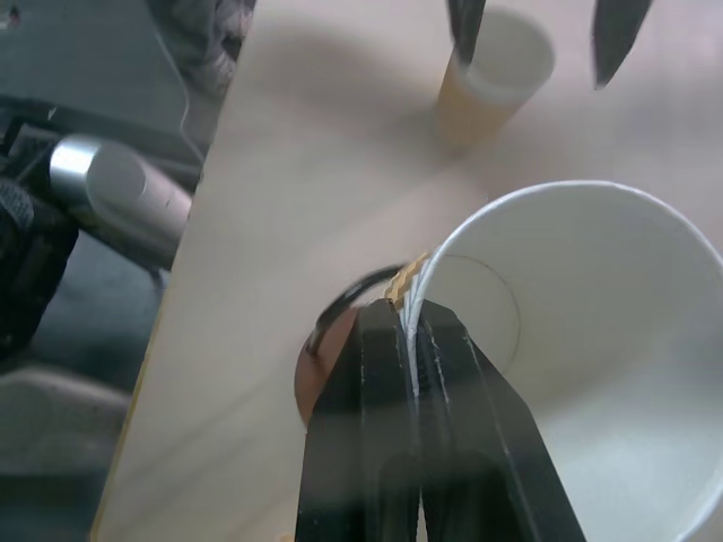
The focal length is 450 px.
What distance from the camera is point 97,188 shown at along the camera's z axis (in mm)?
430

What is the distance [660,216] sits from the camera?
0.081 meters

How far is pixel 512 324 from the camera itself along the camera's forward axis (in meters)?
0.146

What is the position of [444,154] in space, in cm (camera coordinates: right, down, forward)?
(7.3, -9.6, 36.2)

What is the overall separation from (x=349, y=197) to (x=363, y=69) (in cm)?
12.0

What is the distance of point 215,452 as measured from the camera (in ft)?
0.905

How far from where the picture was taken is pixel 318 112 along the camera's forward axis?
1.169 feet

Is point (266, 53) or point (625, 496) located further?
point (266, 53)

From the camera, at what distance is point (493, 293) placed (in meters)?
0.139

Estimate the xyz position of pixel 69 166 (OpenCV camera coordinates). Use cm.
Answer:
(-26.8, -10.0, 41.9)

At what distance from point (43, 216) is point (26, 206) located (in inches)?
0.62

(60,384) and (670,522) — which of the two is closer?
(670,522)

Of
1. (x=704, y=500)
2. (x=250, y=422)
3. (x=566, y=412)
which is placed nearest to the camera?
(x=704, y=500)

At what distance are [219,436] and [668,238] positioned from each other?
0.265 meters

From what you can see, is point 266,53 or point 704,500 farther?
point 266,53

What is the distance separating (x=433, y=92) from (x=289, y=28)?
0.434ft

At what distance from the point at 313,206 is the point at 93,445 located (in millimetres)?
321

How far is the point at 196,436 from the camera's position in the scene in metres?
0.277

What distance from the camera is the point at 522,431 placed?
61 mm

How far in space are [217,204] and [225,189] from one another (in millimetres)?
14

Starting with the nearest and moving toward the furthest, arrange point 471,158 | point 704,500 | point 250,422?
point 704,500 → point 250,422 → point 471,158

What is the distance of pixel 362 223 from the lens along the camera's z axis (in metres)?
0.334

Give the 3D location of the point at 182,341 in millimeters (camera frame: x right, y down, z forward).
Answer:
(-112, 45, 291)
